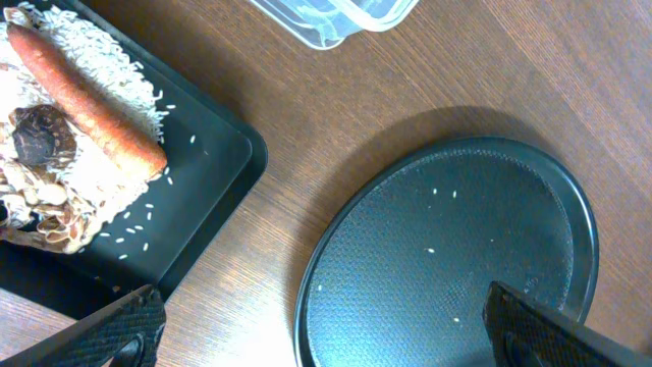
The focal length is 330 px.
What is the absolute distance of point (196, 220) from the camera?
282mm

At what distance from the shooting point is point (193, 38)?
0.253m

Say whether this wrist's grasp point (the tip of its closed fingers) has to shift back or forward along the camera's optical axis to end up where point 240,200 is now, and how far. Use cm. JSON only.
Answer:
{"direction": "forward", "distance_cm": 17.6}

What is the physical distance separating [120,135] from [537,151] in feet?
1.235

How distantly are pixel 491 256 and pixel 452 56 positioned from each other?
0.719 feet

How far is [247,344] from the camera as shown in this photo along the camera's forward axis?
1.052 ft

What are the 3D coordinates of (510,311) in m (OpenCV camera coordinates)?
(0.046, 0.032, 0.083)

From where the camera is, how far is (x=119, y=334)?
0.248ft

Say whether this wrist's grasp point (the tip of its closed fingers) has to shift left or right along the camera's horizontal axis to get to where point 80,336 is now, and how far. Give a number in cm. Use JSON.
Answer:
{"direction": "left", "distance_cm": 4.8}

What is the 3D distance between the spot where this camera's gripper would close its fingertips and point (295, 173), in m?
0.208

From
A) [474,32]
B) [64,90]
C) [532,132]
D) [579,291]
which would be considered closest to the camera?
[64,90]

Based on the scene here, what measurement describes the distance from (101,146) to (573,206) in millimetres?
458

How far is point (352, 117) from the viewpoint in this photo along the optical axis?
299 mm

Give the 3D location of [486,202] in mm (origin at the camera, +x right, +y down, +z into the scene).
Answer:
(169, 19, 350)

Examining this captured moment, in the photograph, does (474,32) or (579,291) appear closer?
(474,32)

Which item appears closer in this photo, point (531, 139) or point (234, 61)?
point (234, 61)

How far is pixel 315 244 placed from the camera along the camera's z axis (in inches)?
12.45

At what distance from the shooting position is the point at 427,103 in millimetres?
314

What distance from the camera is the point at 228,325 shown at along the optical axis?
31.2 centimetres

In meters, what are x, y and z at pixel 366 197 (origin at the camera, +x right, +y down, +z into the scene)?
(0.037, 0.012, 0.313)

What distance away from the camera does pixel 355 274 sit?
0.331 metres

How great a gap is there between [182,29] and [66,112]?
0.101 meters

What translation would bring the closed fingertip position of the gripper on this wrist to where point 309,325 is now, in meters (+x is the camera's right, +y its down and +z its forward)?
(-0.017, 0.108, 0.236)

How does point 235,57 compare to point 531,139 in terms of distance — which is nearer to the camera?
point 235,57

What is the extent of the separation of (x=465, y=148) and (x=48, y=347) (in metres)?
0.332

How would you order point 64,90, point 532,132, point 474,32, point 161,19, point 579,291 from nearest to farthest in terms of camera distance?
point 64,90, point 161,19, point 474,32, point 532,132, point 579,291

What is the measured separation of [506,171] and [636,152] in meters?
0.191
